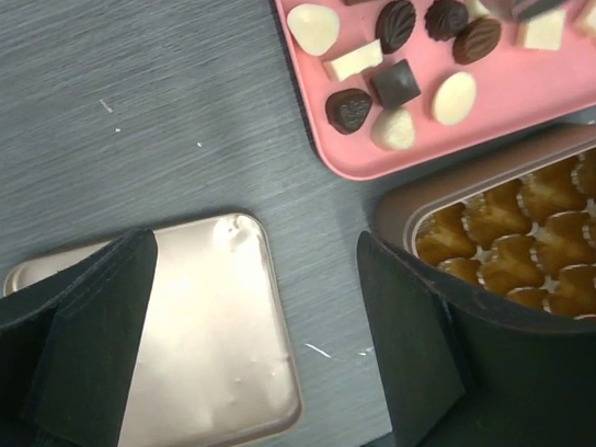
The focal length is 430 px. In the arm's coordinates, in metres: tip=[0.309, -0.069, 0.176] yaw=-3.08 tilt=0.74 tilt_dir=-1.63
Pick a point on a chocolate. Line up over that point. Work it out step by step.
Chocolate: at (394, 83)
Spot straight below the gripper: (232, 180)
Gap right in the image ≈ 0.108 m
Gap up in the image ≈ 0.067 m
Image right, in the arm's axes = (cos(yaw), sin(yaw)) = (cos(-3.08), sin(-3.08)) = (-0.998, -0.062)
Image up, in the arm's axes = (-sin(yaw), cos(yaw)) = (0.062, -0.998)
Move = gap right · image right + gap up · image up = 0.108 · (-0.998, -0.062) + 0.067 · (0.062, -0.998) = (-0.104, -0.074) m
New position = tip + move = (0.309, -0.069) + (-0.104, -0.074) = (0.205, -0.143) m
Distance to move = √((-0.104)² + (-0.074)²) = 0.128 m
Lined up already (within 0.02 m)? 0.128 ≥ 0.02, so no
